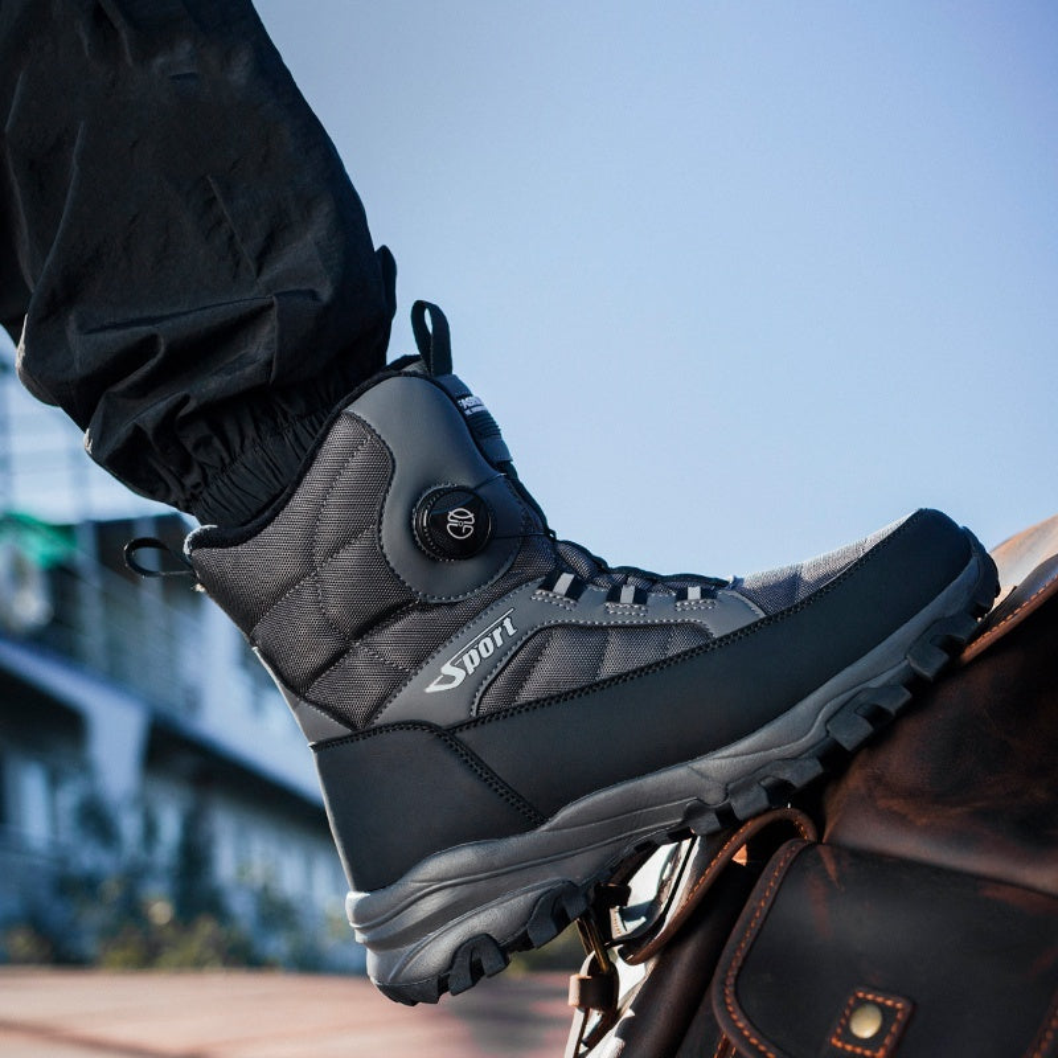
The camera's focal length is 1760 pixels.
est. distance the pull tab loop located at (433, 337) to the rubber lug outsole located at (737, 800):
0.23 metres
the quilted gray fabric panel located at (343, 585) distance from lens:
0.72 metres
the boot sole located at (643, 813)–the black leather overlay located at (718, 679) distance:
0.06 metres
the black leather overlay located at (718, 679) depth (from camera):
0.72 metres
